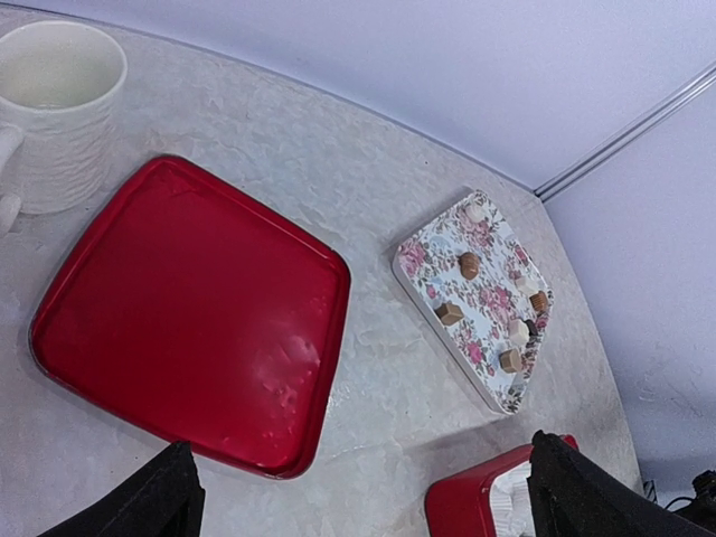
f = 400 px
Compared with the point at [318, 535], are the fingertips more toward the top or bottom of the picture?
The fingertips are nearer the top of the picture than the point at [318, 535].
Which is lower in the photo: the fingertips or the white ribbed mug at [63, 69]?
The fingertips are lower in the photo.
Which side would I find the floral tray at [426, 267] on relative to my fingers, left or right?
Right, judging by the image.
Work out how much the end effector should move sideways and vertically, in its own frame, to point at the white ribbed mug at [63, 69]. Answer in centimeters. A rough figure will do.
Move 19 cm left and 12 cm up.
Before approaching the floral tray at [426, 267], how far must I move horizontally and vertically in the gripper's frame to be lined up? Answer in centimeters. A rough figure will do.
Shift 7 cm right and 9 cm down.
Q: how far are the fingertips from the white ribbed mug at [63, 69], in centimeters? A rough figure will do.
About 28 cm straight-line.
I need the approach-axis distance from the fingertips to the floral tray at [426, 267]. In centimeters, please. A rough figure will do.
31 cm forward.
